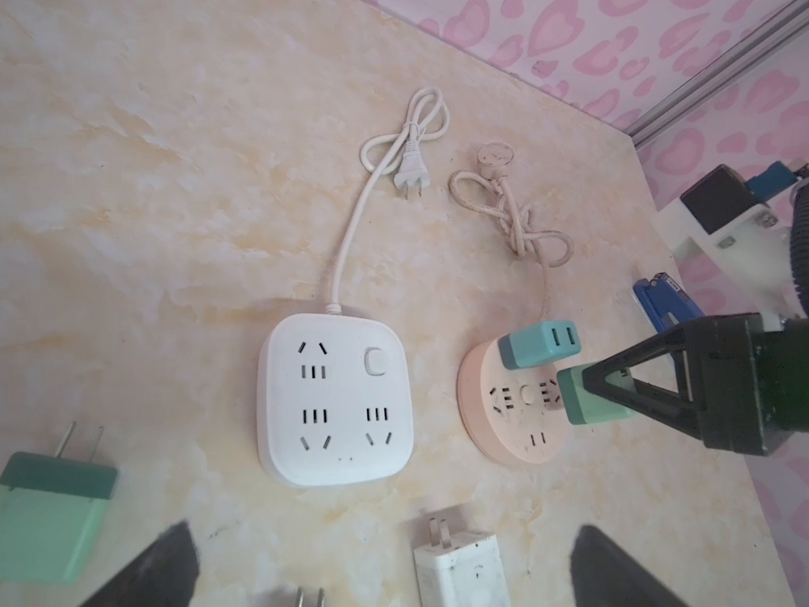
### If the image were rotated 180 degrees, which side would the plug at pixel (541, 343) be on, left or right?
left

### If someone said the camera shows the white charger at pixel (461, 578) on the gripper's left, would you agree or disagree?
disagree

### Seen from the wrist camera, if a straight sideways move brings the gripper against the white charger, which side of the white charger, left or right, stays untouched?
right

